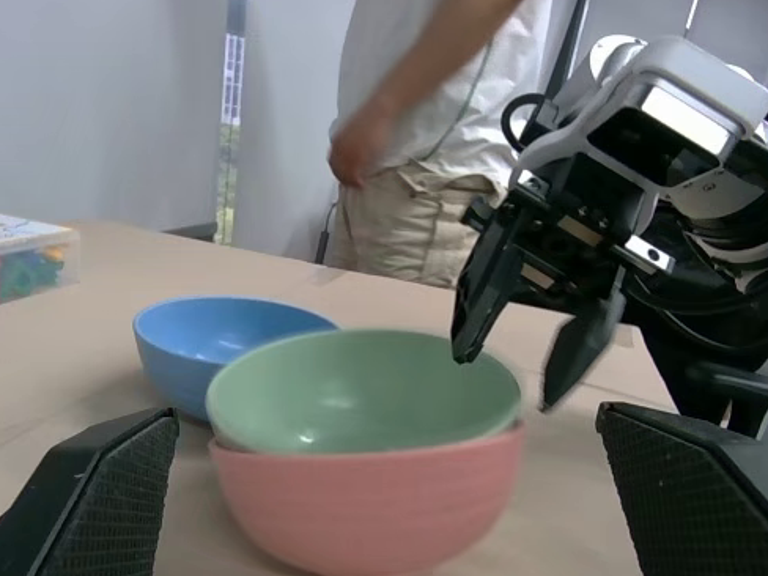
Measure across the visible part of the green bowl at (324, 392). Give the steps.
True size ≈ 13.6 cm
Edges: (206, 399), (517, 383)
Size in the image = sqrt((517 - 206)^2 + (399 - 383)^2) = 311 px
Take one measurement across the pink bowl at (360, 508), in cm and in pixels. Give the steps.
True size ≈ 10.7 cm
Edges: (233, 515), (508, 500)
Size in the image = sqrt((508 - 233)^2 + (515 - 500)^2) = 275 px
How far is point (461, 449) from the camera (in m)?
0.214
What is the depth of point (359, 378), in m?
0.338
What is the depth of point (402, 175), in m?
0.952
